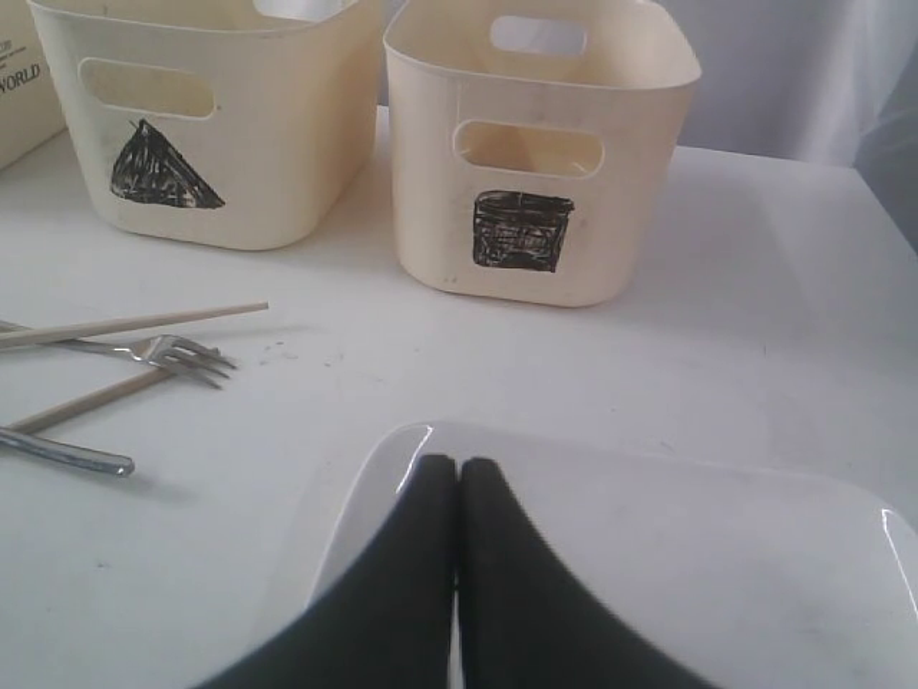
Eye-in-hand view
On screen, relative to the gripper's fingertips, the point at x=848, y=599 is lower.
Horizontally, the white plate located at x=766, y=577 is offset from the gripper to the right.
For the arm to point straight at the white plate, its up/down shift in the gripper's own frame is 14 cm down.
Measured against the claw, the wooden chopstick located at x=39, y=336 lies left.
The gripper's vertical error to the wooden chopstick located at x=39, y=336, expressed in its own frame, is 8 cm down.
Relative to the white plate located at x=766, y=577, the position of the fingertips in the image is higher.
